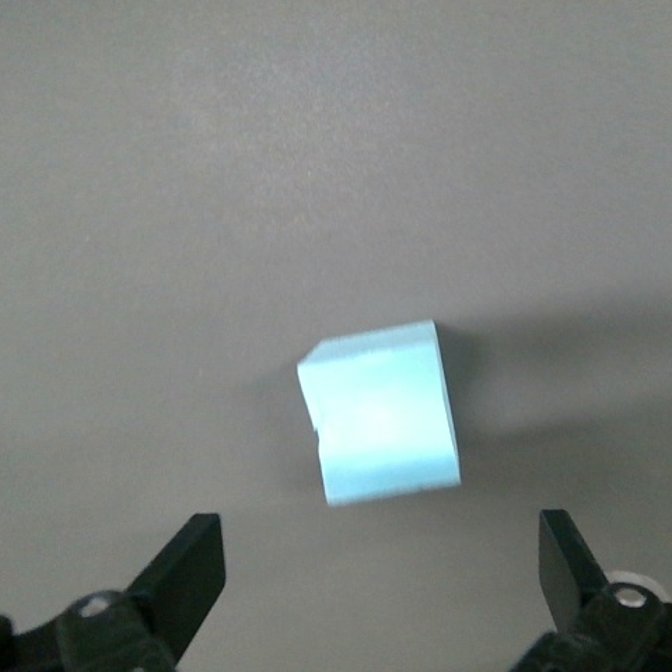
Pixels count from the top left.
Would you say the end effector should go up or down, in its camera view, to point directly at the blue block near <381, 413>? up
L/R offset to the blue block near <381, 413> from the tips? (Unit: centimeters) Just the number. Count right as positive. -0.4
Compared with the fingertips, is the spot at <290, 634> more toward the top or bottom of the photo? bottom
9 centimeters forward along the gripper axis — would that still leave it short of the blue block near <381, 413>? no
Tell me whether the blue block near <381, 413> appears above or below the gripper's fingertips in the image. above
